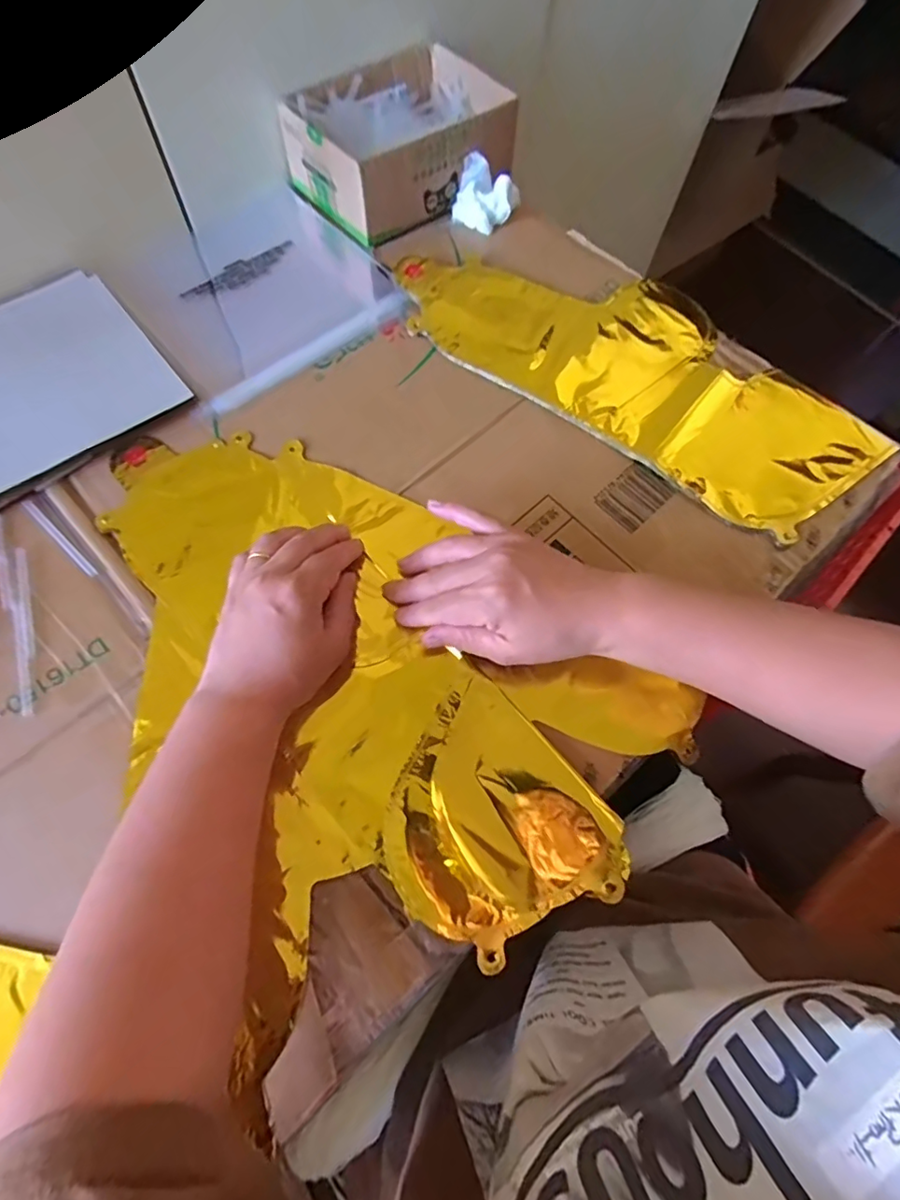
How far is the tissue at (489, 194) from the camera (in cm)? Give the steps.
Endpoints: (482, 155), (455, 223)
True size ≈ 6.9 cm
Size in the image = √((482 − 455)² + (223 − 155)²) = 73 px
Focal length ≈ 550 px
Depth = focal length × true size / size in the image = 550 × 6.9 / 73 = 52.0 cm
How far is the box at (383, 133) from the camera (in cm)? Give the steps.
Endpoints: (292, 185), (516, 96)
True size ≈ 22.8 cm
Size in the image = √((516 − 292)² + (185 − 96)²) = 241 px
Depth = focal length × true size / size in the image = 550 × 22.8 / 241 = 52.0 cm
